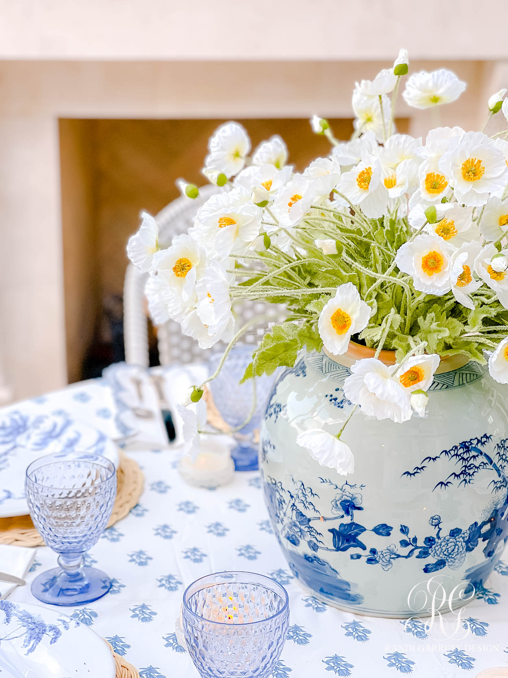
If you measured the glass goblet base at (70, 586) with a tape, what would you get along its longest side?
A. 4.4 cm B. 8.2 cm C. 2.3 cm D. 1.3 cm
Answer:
B
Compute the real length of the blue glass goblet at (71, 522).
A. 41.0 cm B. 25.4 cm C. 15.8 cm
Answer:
C
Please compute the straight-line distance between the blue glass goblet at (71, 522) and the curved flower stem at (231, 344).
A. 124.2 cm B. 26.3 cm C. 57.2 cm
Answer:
B
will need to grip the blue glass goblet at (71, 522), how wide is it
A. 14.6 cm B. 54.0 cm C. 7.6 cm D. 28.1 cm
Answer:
C
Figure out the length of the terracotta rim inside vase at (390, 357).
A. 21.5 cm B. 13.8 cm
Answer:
B
